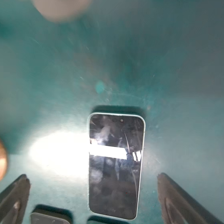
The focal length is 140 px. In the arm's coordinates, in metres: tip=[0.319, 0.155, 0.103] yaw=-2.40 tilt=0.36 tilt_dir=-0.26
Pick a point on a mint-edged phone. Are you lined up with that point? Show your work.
Mint-edged phone: pixel (116, 165)
Spot straight below the gripper: (104, 133)
Gap right in the image ≈ 0.017 m
Gap up in the image ≈ -0.042 m
Image right, in the arm's axes = (cos(yaw), sin(yaw)) = (cos(-2.40), sin(-2.40)) = (-0.737, -0.675)
Image up, in the arm's axes = (-sin(yaw), cos(yaw)) = (0.675, -0.737)
Move = gap right * image right + gap up * image up = 0.017 * (-0.737, -0.675) + (-0.042) * (0.675, -0.737) = (-0.041, 0.019) m
New position = tip + move = (0.319, 0.155) + (-0.041, 0.019) = (0.278, 0.174) m
Length of the move = sqrt((-0.041)^2 + 0.019^2) = 0.045 m
Lined up (within 0.02 m)? 0.045 >= 0.02, so no
